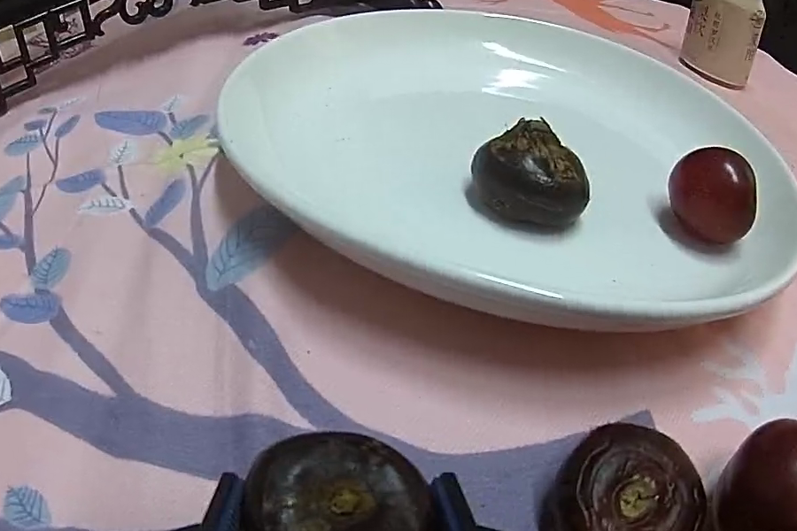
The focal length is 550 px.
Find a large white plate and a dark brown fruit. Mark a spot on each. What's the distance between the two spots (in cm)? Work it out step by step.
Large white plate: at (358, 123), depth ~ 23.4 cm
Dark brown fruit: at (337, 514), depth ~ 10.3 cm
Gap across the image ~ 13.5 cm
Depth gap = 23.4 - 10.3 = 13.1 cm
Distance = sqrt(gap across the image**2 + depth gap**2) = sqrt(13.5**2 + 13.1**2) = 18.8 cm
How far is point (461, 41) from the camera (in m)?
0.276
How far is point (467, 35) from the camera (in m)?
0.276
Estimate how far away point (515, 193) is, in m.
0.170
